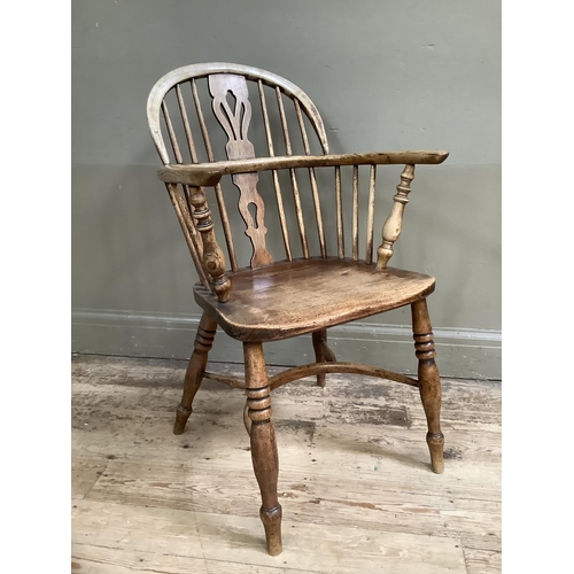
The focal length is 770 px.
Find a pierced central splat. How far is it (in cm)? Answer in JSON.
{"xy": [241, 152], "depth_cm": 169.9}
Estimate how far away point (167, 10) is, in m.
1.847
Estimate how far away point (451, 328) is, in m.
1.928
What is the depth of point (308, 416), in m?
1.782
